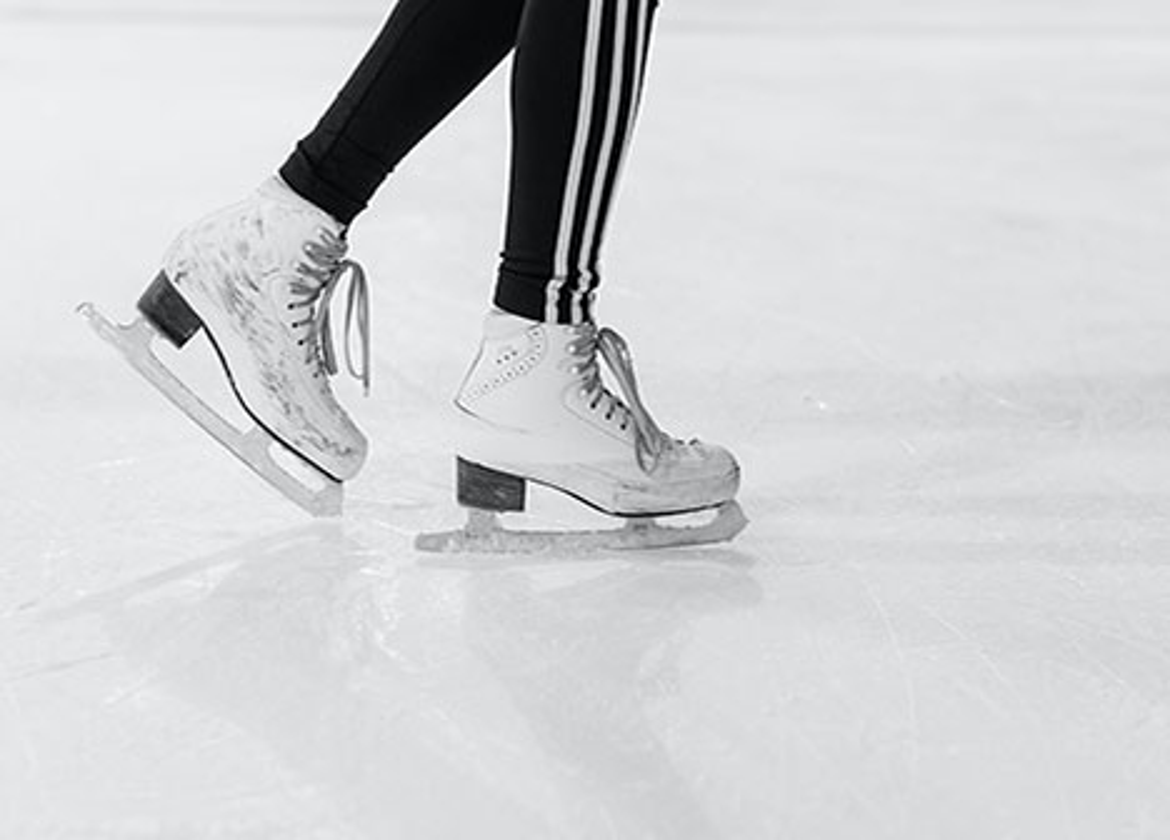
How far does the camera sit from the skate heel at [168, 311], in m? A rough figure will do.
2.7 m
Give the depth of the skate blade at [581, 541] relative to the camera. (Unit: m) A rough figure will do.
2.7 m
Tell me the distance between the camera and the surface at [1, 273]. (Unit: m) A rough figure will do.
3.6 m
Depth to the ice skate at [261, 336], please. (Unit: m) A rough figure will do.
2.7 m
How far is the surface at [1, 273] from the ice skate at [261, 336], in m? A rough figure will do.
1.0 m
